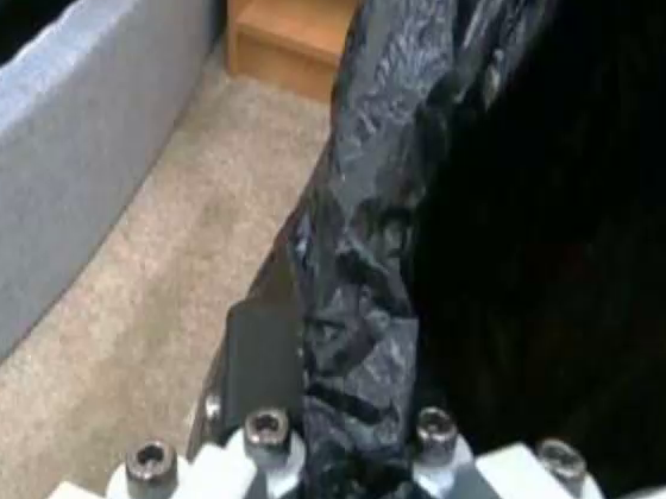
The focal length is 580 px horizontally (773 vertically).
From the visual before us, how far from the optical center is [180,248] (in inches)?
25.17

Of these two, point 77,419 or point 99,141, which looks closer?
point 77,419

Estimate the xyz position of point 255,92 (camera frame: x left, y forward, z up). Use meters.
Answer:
(0.114, 0.827, 0.168)

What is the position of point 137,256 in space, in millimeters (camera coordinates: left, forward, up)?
(219, 623, -5)

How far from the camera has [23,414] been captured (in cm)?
49.6

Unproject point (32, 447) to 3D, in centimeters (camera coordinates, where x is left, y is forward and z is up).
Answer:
(26.8, 48.0, -13.3)

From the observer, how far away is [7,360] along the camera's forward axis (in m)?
0.523

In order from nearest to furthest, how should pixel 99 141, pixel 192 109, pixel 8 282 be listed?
1. pixel 8 282
2. pixel 99 141
3. pixel 192 109

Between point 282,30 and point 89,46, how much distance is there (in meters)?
0.321

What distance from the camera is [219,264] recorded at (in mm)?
634

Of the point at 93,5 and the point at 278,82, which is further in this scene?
the point at 278,82

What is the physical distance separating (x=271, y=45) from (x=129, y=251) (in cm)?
31.6

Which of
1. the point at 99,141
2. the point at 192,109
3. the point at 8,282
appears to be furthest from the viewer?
the point at 192,109

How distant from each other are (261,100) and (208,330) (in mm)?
324

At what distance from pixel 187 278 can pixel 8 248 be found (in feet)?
0.610

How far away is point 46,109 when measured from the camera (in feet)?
1.609

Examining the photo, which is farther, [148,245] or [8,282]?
[148,245]

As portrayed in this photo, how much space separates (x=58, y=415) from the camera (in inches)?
19.76

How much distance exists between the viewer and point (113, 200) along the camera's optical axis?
2.050ft

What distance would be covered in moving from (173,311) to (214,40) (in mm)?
370

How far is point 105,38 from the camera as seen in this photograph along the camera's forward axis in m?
0.552

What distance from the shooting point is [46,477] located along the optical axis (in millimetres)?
467

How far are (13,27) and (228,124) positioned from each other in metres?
0.319
